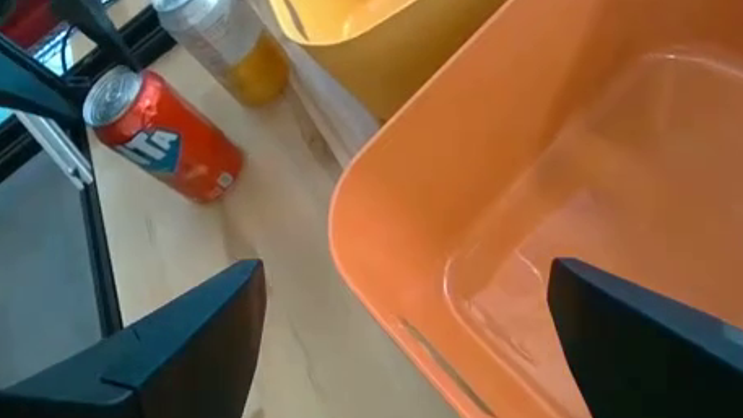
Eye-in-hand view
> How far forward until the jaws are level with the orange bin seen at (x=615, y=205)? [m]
0.195
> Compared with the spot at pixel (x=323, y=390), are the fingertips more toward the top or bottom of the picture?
top
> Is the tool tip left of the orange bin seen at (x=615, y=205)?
yes
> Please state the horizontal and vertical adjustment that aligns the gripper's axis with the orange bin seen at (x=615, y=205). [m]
right 0.139, down 0.064
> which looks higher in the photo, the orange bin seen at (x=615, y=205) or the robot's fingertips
the orange bin seen at (x=615, y=205)
